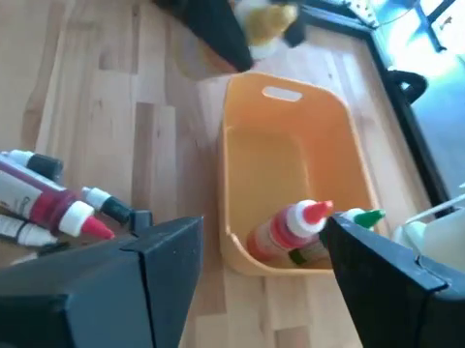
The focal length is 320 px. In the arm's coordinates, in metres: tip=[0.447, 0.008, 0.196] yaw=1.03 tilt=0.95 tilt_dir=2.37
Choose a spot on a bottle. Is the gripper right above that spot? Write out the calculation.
Bottle: at (5, 183)
Where the gripper would land: (181, 312)
Gap right in the image ≈ -0.151 m
Gap up in the image ≈ 0.080 m
Image right, in the arm's axes = (cos(yaw), sin(yaw)) = (cos(1.03), sin(1.03)) = (0.515, 0.857)
Image up, in the arm's axes = (-sin(yaw), cos(yaw)) = (-0.857, 0.515)
Move = gap right × image right + gap up × image up = -0.151 × (0.515, 0.857) + 0.080 × (-0.857, 0.515) = (-0.146, -0.088) m
Target = tip + move = (0.447, 0.008) + (-0.146, -0.088) = (0.301, -0.080) m
Distance to move = √((-0.146)² + (-0.088)²) = 0.170 m
Lined up (within 0.02 m)? 0.170 ≥ 0.02, so no
